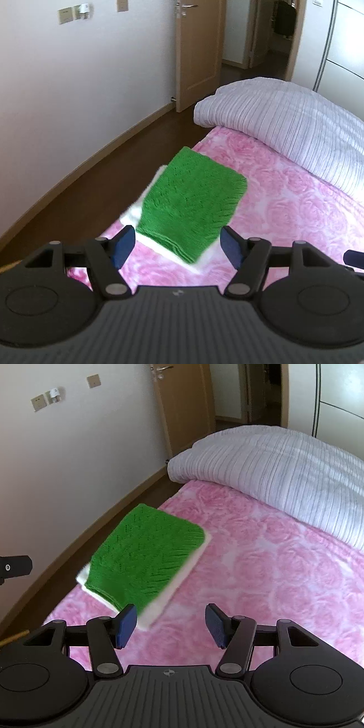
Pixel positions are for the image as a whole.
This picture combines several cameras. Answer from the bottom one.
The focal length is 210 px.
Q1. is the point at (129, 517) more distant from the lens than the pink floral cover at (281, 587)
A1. yes

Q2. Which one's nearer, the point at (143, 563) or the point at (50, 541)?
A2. the point at (143, 563)

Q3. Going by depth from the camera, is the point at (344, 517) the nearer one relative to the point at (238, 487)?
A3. yes

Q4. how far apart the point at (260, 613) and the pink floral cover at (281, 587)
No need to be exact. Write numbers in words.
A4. four inches

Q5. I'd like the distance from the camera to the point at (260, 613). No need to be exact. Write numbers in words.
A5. eighteen inches

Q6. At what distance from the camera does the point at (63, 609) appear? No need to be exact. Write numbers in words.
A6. twenty-one inches

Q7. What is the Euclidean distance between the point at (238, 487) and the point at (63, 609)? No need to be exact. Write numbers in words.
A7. twenty-eight inches

